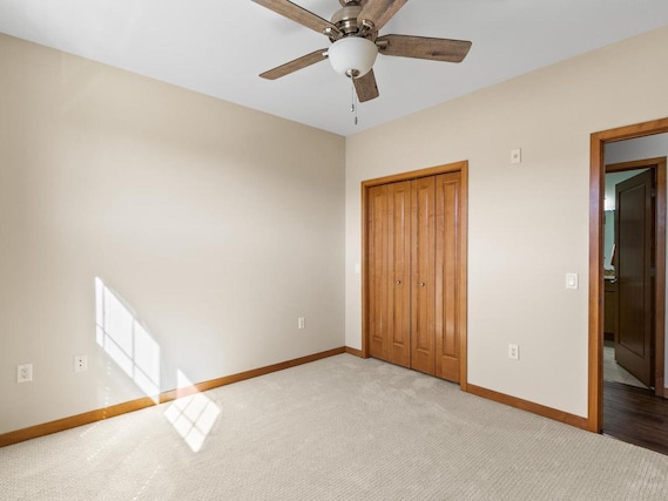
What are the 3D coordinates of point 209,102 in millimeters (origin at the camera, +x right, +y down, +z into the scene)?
(-1111, -1322, 3228)

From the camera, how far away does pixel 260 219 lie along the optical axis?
358cm

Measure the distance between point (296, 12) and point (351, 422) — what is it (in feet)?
8.26

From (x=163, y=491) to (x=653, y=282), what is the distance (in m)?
4.02

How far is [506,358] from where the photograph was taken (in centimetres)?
294

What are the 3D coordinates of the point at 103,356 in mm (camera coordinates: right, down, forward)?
(-1690, 776, 2661)

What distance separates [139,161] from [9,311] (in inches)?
52.2

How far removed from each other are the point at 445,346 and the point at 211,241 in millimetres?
2385

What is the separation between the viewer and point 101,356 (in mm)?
2651

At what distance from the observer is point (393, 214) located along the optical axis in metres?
3.89

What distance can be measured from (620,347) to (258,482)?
3.96 meters

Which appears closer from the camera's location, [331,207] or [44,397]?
[44,397]

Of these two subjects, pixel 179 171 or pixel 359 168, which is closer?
pixel 179 171

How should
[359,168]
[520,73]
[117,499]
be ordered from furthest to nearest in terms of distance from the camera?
[359,168] > [520,73] > [117,499]

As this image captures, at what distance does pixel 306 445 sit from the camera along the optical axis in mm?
2312

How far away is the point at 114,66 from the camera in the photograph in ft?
8.88

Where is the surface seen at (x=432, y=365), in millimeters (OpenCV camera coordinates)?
(967, 1127, 3521)

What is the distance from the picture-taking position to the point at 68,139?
2.53m

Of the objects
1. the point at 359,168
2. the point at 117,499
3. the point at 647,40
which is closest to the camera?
the point at 117,499

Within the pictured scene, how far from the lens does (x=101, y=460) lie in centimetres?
216

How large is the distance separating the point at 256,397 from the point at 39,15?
118 inches

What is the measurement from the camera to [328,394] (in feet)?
10.2

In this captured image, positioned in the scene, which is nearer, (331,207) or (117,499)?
(117,499)
